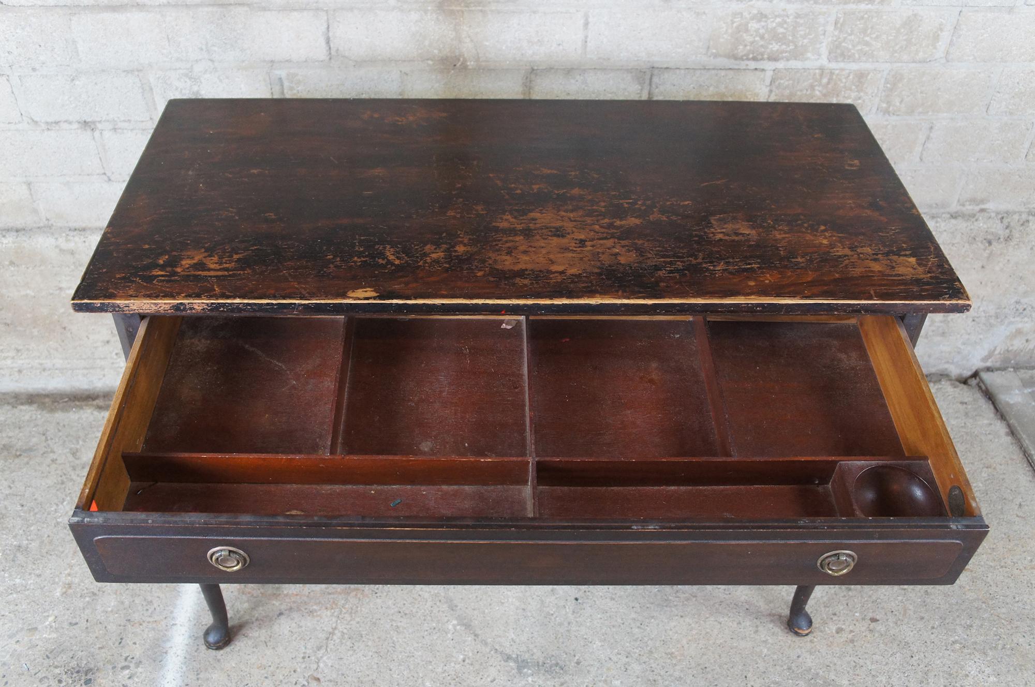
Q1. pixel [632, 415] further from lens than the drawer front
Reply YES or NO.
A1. YES.

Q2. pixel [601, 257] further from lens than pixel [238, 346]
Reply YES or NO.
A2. NO.

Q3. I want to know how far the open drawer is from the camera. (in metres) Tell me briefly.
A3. Roughly 1.36m.

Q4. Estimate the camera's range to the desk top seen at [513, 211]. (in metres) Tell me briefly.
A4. 1.38m from the camera.

